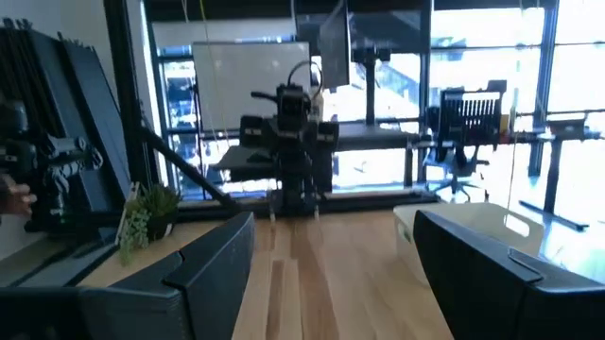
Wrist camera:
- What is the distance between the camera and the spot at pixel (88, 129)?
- 2.77 m
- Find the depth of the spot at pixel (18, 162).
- 0.67 m
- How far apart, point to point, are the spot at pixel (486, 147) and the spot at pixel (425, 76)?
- 1.02 m
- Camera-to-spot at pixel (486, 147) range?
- 3.31 m
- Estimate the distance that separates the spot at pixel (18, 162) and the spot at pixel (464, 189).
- 3.59 m
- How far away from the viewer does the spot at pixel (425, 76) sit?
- 3.42 m
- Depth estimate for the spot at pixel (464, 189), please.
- 3.35 m
